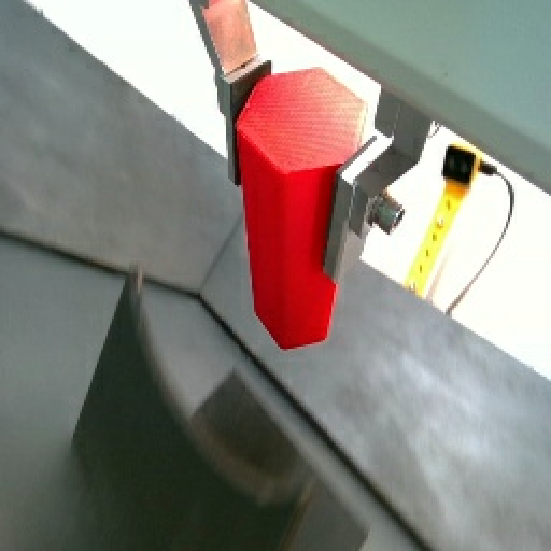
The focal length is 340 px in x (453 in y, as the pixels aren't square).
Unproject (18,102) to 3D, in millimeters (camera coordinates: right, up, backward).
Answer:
(-249, 131, -332)

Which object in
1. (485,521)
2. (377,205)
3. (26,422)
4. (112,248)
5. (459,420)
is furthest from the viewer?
(112,248)

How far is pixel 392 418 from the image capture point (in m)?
0.33

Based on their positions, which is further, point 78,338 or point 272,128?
point 78,338

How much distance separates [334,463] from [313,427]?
0.04m

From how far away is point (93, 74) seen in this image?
0.41 m

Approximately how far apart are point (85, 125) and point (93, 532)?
0.35m

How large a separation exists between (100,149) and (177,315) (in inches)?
6.79

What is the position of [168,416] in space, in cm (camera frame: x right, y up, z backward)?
(-3.9, -4.1, -13.2)

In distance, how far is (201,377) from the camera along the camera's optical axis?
1.005 feet

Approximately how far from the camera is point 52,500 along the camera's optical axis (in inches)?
5.65

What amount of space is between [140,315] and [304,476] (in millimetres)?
117

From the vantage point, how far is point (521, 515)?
0.883 ft

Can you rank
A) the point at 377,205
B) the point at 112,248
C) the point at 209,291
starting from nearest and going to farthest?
the point at 377,205
the point at 112,248
the point at 209,291

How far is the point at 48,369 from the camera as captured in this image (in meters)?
0.20

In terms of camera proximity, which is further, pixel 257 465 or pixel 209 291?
pixel 209 291

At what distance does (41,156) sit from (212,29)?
12.02 inches

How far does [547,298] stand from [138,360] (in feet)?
1.84

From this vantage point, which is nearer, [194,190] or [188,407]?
[188,407]

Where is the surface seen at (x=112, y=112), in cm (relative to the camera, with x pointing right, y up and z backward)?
(-19.5, 15.5, -41.8)

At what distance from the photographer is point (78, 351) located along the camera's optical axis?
0.772ft

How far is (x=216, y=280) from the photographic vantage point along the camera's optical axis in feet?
1.60

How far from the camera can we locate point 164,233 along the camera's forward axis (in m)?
0.44
